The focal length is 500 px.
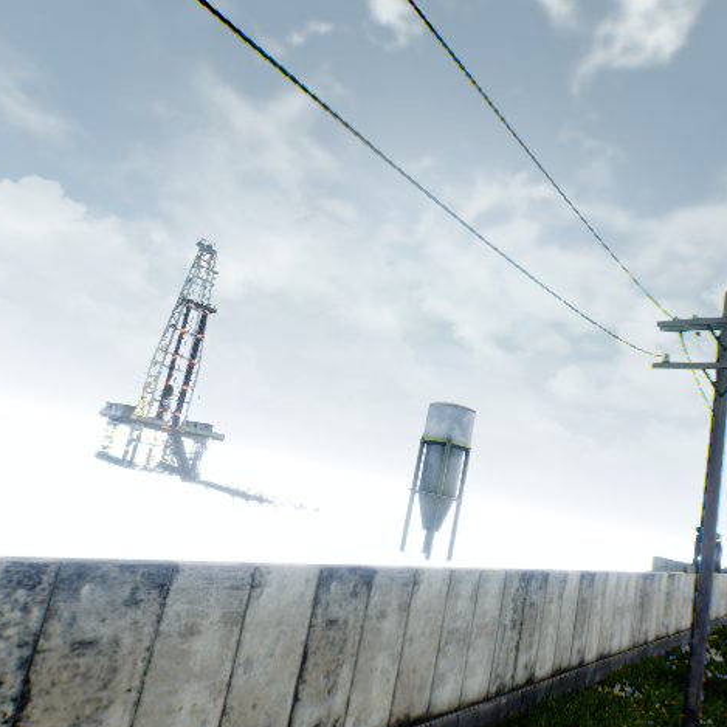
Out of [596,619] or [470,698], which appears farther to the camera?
[596,619]

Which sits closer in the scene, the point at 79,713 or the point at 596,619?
the point at 79,713

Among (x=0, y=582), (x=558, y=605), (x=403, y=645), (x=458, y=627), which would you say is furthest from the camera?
(x=558, y=605)

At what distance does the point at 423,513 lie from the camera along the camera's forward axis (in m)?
40.5

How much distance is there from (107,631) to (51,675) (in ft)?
1.96

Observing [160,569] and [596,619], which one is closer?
[160,569]

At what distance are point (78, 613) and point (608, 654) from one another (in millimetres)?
18191

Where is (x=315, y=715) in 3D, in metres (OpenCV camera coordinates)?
(-0.74, 5.61, 7.45)

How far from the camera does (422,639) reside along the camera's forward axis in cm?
933

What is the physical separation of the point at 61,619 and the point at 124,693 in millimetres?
1255

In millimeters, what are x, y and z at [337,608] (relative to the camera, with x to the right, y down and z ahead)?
(-413, 4060, 7811)

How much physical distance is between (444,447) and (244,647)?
116 ft

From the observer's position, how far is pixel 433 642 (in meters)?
9.57

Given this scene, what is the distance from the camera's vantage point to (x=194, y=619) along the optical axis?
615cm

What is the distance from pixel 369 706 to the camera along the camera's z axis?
8282mm

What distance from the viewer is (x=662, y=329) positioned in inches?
383

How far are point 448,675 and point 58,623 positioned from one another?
26.1 feet

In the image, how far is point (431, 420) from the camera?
4184 centimetres

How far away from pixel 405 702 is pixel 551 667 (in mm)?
6762

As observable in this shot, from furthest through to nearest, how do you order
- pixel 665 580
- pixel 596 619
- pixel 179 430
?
pixel 179 430 > pixel 665 580 > pixel 596 619

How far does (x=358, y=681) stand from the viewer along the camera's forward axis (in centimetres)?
811

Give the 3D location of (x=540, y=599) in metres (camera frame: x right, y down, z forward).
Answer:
(4.84, 6.55, 12.90)

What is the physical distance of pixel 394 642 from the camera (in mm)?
8760
